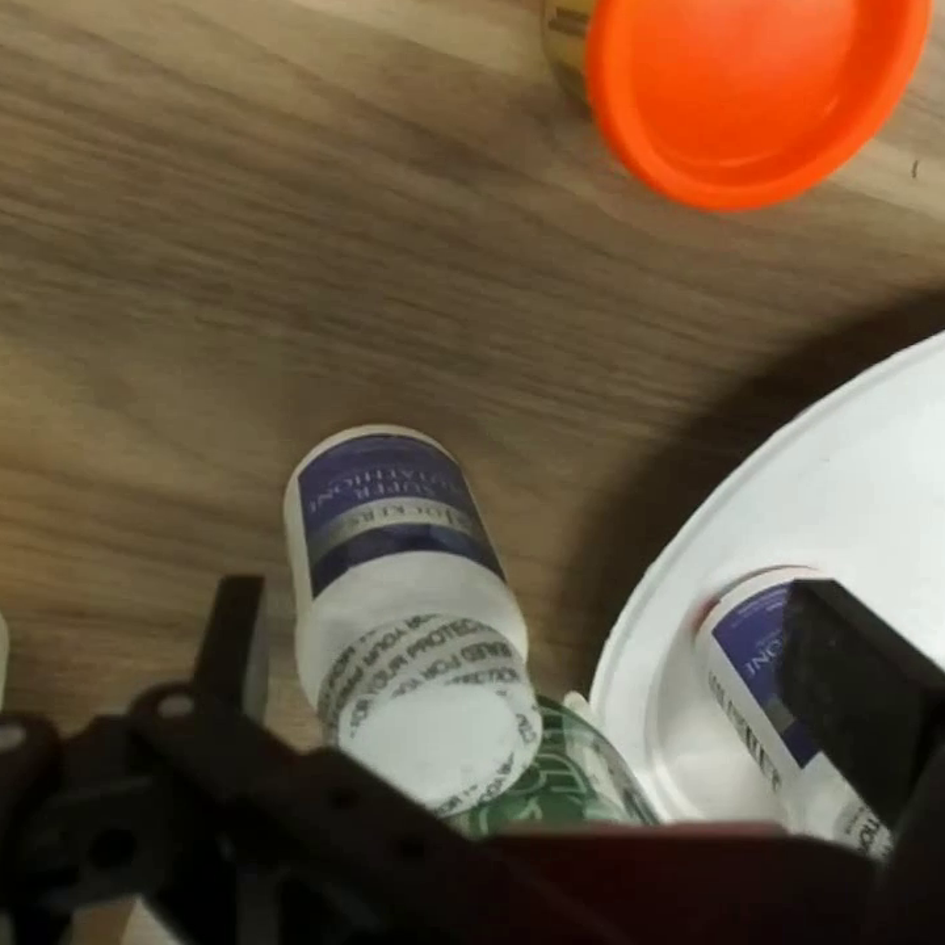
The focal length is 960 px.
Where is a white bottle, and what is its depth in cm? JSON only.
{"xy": [407, 597], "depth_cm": 17.5}
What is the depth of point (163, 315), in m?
0.21
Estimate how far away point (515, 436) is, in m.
0.24
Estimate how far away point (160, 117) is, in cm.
19.2
